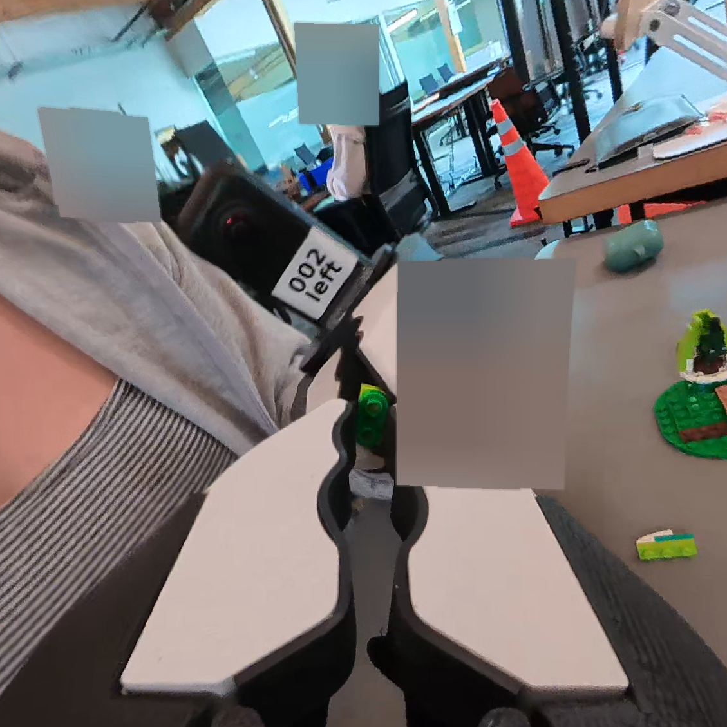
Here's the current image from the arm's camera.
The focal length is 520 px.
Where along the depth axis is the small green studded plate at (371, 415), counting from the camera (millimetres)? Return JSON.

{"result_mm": 142}

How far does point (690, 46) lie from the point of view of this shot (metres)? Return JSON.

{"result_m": 0.568}

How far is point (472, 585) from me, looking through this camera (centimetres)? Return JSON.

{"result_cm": 7.2}

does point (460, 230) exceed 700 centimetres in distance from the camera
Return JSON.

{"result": false}

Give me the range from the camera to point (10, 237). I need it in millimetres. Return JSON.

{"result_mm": 297}

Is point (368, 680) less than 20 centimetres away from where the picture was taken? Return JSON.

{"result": false}

